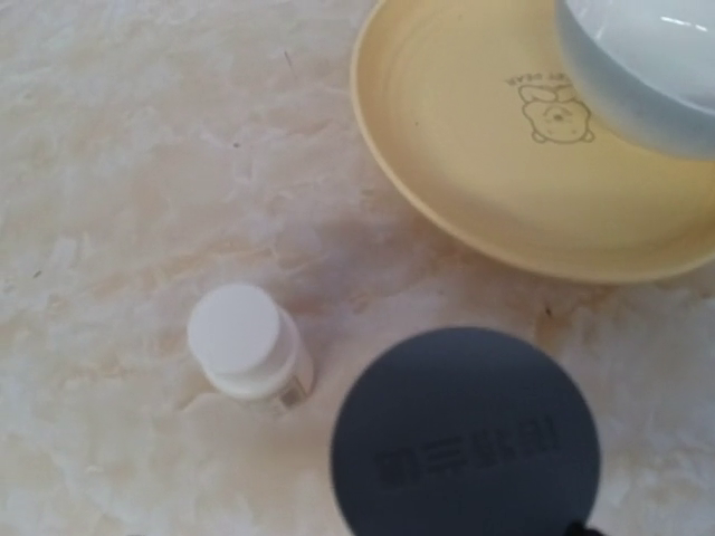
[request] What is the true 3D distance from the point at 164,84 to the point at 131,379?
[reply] Approximately 15.9 cm.
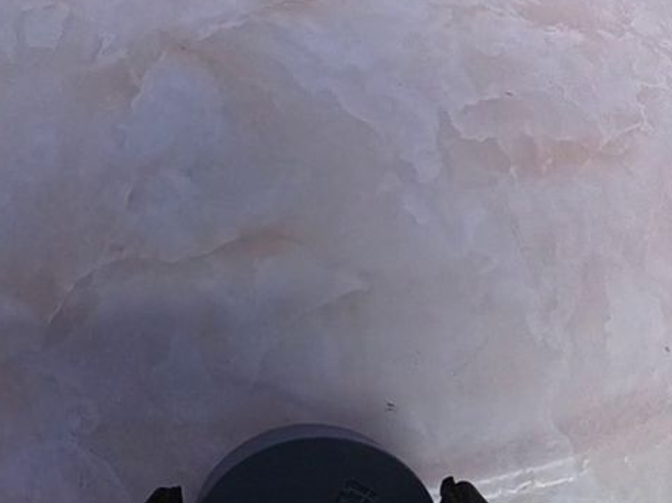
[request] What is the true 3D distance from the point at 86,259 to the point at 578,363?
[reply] Approximately 12.8 cm.
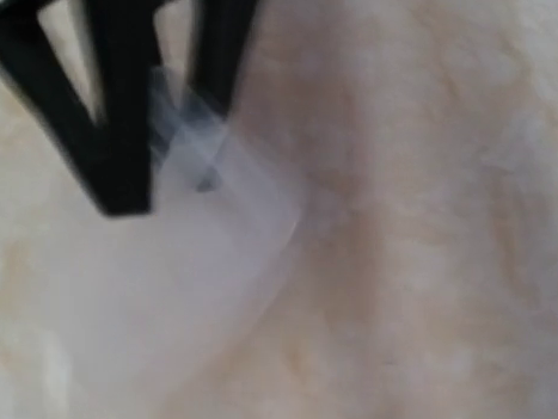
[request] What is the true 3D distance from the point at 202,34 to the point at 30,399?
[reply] Approximately 17.2 cm.
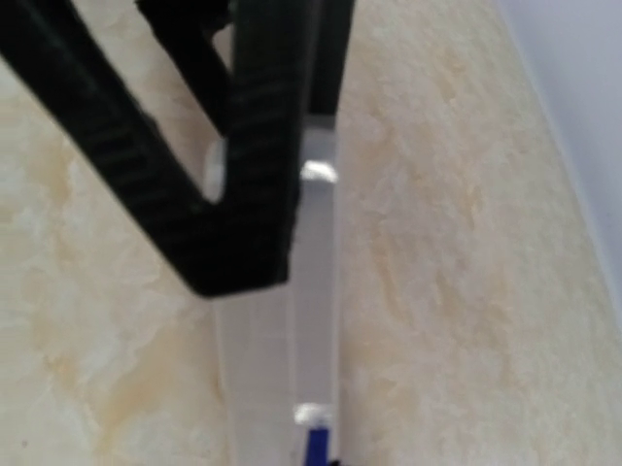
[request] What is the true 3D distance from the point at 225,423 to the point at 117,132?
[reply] Approximately 18.9 cm.
